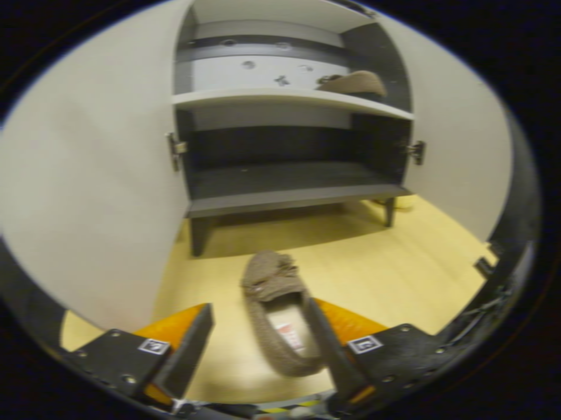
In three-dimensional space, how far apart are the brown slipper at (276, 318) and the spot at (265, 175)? 308 mm
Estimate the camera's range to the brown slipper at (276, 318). 208 mm
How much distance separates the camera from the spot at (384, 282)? 269 mm
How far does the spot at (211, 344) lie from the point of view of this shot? 166 mm
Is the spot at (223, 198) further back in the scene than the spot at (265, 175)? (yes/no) no
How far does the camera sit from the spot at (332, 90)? 344 mm
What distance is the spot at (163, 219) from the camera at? 177 mm
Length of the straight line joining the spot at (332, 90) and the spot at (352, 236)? 385 mm
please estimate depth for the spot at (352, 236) 387 mm
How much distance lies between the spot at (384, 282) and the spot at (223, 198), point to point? 320 mm
